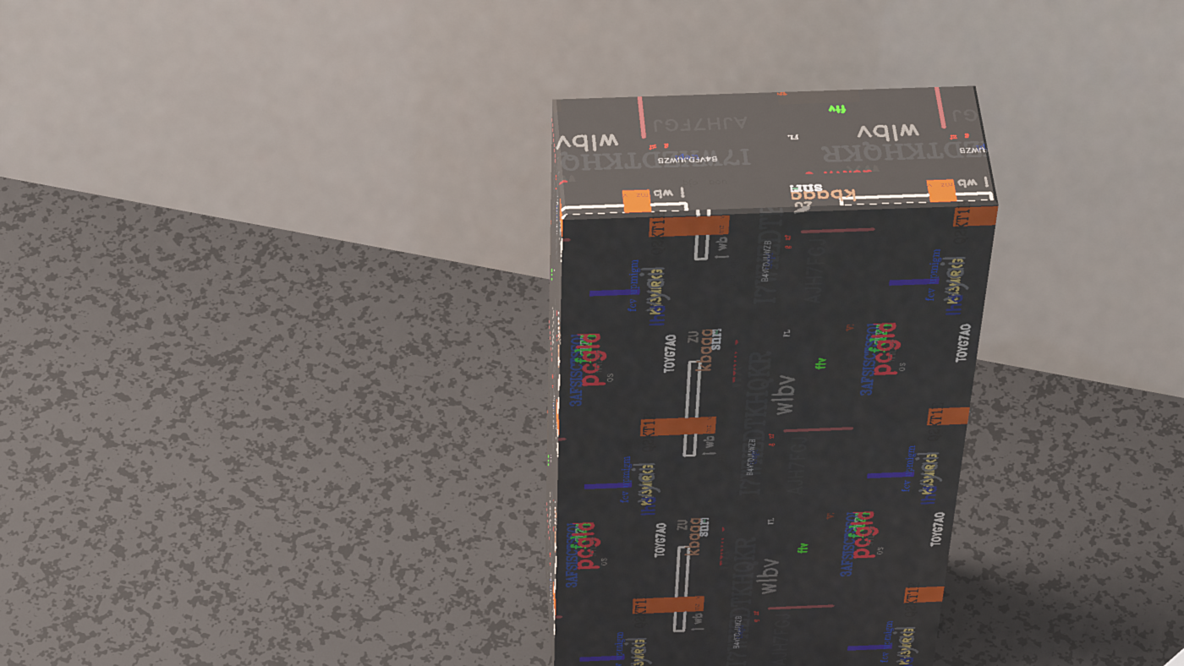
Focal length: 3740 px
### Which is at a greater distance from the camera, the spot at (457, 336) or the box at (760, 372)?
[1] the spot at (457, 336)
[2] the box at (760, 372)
1

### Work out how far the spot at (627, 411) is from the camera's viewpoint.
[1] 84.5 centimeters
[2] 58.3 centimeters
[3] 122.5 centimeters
1

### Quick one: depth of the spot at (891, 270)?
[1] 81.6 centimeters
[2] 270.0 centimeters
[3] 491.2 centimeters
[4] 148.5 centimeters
1

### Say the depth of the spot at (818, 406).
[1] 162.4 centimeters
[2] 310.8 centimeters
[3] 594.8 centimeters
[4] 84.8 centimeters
4

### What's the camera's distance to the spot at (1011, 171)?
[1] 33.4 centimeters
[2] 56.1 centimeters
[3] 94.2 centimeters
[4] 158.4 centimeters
3

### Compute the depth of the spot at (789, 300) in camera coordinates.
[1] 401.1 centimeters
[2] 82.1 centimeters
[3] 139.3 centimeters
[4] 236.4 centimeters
2

